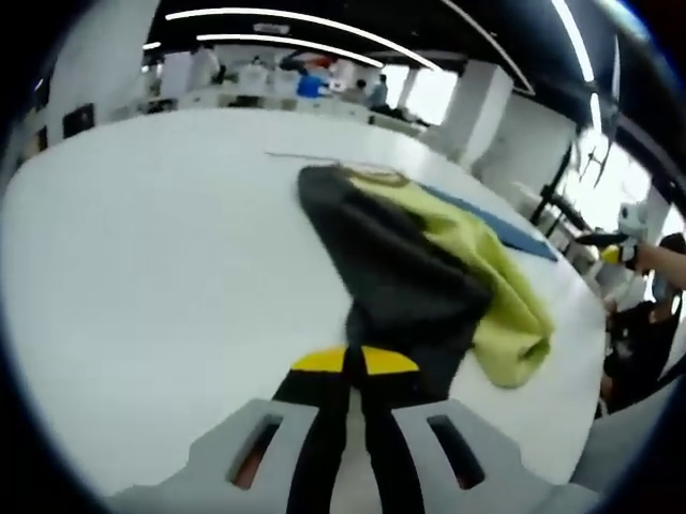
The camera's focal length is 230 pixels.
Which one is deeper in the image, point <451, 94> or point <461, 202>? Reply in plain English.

Of point <461, 202> and point <451, 94>, the camera is farther from point <451, 94>.

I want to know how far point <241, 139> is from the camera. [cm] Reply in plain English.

The estimated depth of point <241, 139> from the camera is 37.6 centimetres.

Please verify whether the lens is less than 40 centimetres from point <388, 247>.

yes

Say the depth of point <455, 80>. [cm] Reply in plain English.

The camera is separated from point <455, 80> by 349.2 centimetres.

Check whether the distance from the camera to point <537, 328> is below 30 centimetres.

yes

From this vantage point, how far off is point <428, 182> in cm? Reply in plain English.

The scene depth at point <428, 182> is 46.3 centimetres.

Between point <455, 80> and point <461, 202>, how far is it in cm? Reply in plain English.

The segment joining point <461, 202> and point <455, 80> has a length of 510.9 centimetres.

